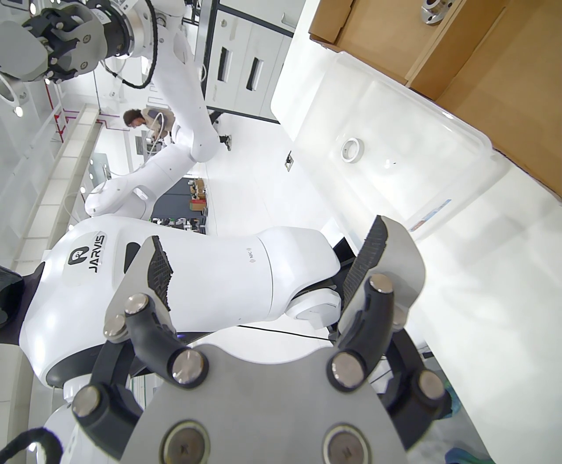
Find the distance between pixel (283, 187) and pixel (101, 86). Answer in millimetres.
5350 mm
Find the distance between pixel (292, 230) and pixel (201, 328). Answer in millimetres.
303 mm
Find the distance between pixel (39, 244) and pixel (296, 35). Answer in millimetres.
5399 mm
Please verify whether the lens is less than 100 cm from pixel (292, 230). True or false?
True
